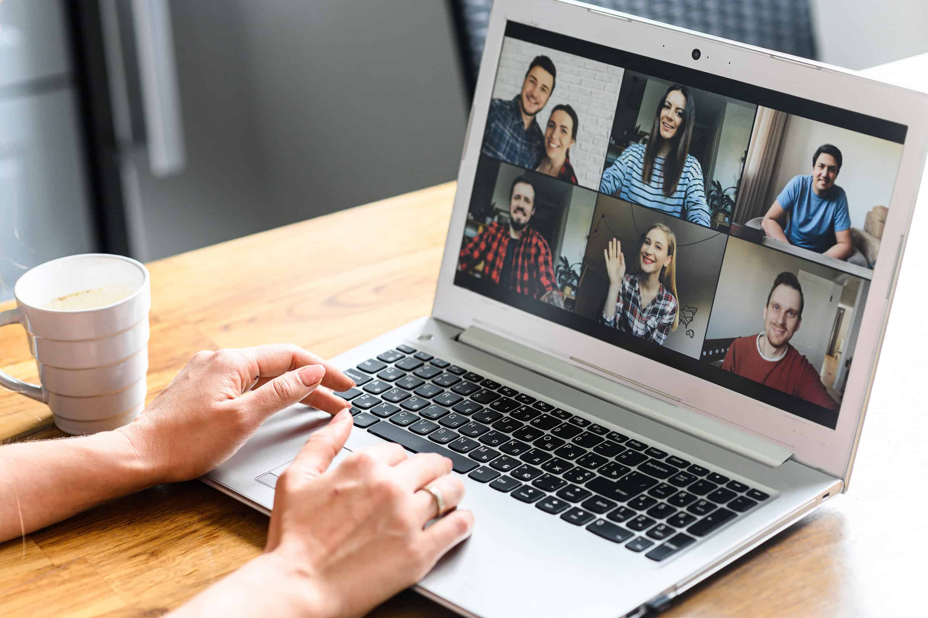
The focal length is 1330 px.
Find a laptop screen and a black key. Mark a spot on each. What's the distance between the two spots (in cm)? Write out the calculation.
Laptop screen: at (681, 216), depth ≈ 94.1 cm
Black key: at (420, 445), depth ≈ 91.4 cm
Gap in the image plane ≈ 24.4 cm
Depth gap = 94.1 - 91.4 = 2.7 cm
Straight-line distance = √(gap in the image plane² + depth gap²) = √(24.4² + 2.7²) = 24.5 cm
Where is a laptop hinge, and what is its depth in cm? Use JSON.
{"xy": [627, 396], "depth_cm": 96.9}
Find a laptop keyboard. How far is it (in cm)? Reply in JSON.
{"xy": [545, 453], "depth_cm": 90.8}
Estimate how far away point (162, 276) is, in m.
1.240
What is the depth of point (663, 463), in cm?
89.9
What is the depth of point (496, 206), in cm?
104.8
